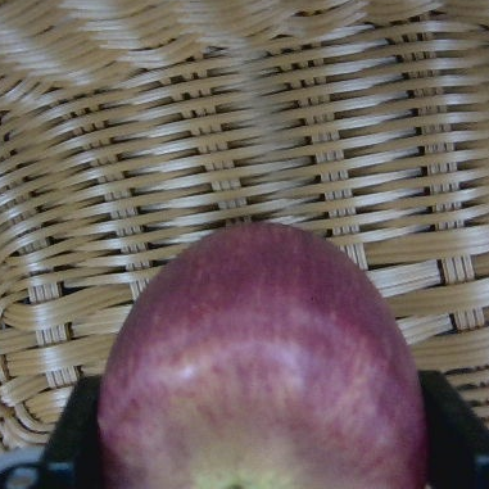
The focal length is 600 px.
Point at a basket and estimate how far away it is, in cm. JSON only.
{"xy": [66, 75], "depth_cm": 17.3}
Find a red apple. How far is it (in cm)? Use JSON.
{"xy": [259, 370], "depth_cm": 12.0}
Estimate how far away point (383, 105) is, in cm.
17.4
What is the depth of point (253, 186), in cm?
17.9
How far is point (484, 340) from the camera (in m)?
0.179
